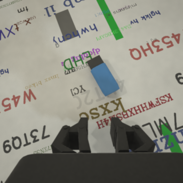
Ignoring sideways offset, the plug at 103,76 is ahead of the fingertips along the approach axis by 3.1cm.
